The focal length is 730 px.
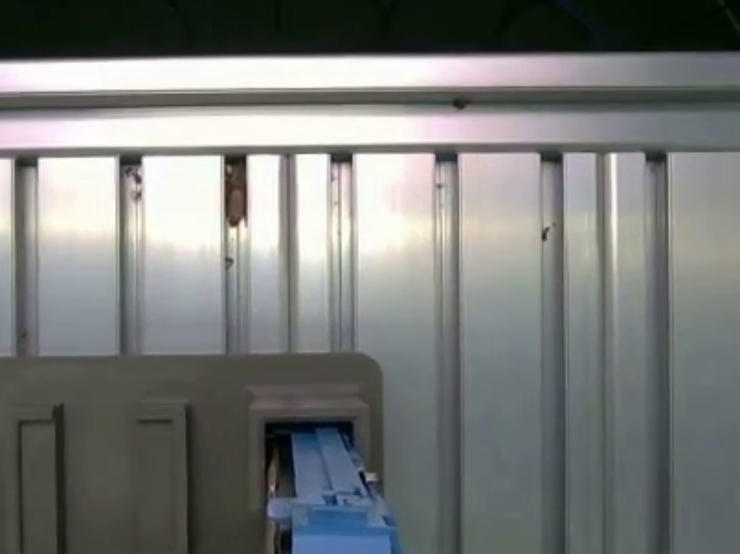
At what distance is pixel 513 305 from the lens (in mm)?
285

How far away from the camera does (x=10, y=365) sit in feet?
0.83

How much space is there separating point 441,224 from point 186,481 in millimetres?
135

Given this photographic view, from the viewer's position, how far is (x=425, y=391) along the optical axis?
0.918 feet

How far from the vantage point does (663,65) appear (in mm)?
293

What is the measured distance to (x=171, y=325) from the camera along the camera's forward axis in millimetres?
269

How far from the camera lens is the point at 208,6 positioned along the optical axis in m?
1.11

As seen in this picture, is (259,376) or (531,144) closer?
(259,376)

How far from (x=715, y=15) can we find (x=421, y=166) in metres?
1.11

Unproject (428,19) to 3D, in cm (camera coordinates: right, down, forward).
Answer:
(8.7, -39.3, 114.6)

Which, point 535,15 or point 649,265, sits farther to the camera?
point 535,15

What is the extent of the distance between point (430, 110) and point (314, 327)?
9.3 centimetres

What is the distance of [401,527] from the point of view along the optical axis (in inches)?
10.82

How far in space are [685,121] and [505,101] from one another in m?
0.07

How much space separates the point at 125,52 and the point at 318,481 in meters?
1.07

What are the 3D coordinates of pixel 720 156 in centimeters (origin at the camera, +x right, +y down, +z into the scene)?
(13.3, -4.6, 29.7)

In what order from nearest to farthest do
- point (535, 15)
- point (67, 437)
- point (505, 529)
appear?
point (67, 437) < point (505, 529) < point (535, 15)

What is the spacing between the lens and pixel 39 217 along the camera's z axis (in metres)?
0.27

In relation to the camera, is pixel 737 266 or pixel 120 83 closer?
pixel 120 83

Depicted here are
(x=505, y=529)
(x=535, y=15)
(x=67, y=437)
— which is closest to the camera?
(x=67, y=437)

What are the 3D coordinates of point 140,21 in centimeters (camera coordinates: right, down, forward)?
(-35.3, -39.4, 110.1)

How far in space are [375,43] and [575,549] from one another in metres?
0.97

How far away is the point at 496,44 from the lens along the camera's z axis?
1.16m
